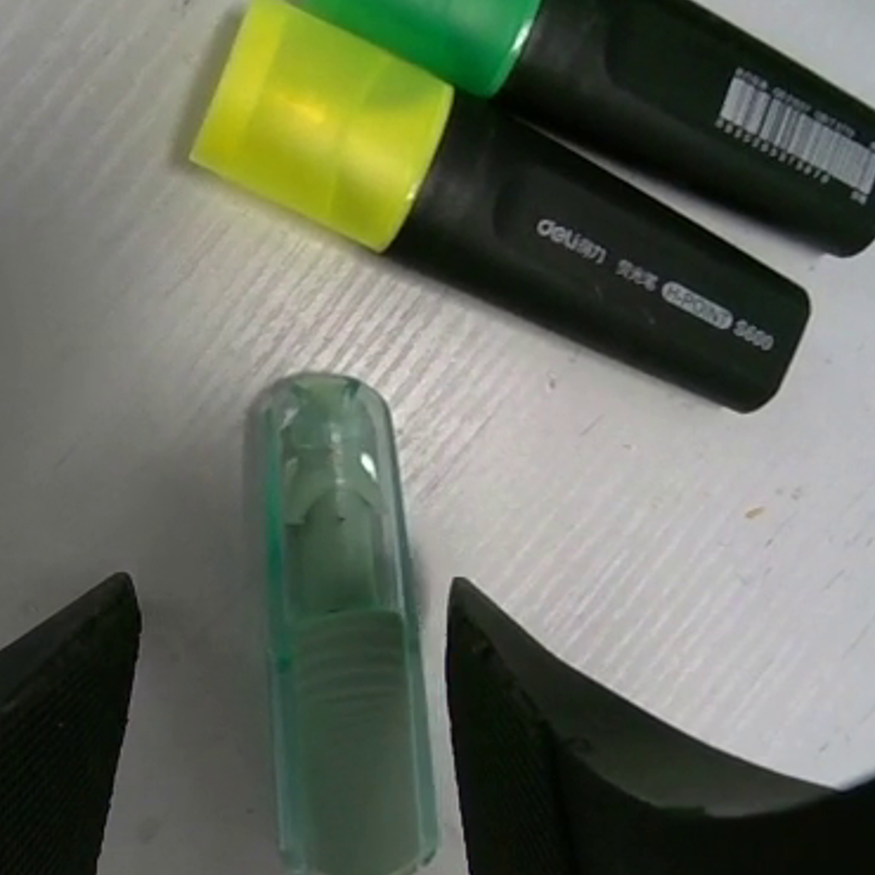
Q: What's the spacing between the jaw tips and the green-ended black marker @ (502, 3)?
1: 95mm
2: 138mm
A: 1
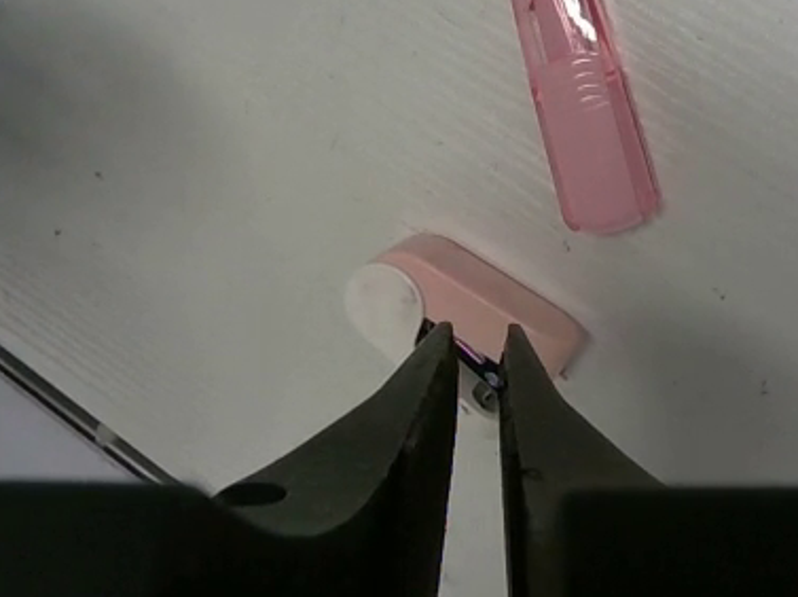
Q: What's the spacing between the jaw tips and the pink marker?
1: 177mm
2: 94mm
A: 2
